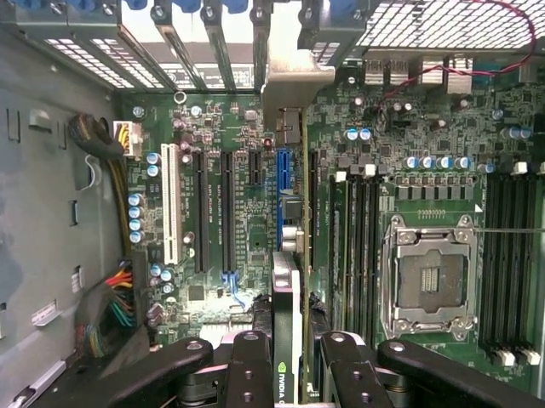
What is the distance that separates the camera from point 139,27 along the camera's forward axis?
0.471 feet

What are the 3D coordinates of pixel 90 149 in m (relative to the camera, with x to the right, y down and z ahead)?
(-0.101, -0.033, 0.185)

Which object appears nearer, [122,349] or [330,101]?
[122,349]

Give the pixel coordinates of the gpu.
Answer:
[286, 280]

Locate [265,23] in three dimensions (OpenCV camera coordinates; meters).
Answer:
(-0.003, -0.078, 0.140)

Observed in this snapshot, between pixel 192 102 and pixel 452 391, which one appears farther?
pixel 192 102

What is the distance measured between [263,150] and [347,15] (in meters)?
0.123

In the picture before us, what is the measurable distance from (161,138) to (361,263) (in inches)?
7.01

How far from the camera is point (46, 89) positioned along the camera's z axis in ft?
0.543

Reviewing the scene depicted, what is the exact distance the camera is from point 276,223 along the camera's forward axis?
255 millimetres

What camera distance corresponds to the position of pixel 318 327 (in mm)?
126

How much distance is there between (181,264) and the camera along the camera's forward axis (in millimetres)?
253

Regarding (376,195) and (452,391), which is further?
(376,195)

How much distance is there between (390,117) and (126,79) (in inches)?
7.31

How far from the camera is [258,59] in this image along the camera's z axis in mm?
183

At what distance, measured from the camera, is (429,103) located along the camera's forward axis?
25.2 cm

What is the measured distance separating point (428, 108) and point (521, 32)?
7.1 cm

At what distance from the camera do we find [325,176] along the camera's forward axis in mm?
253
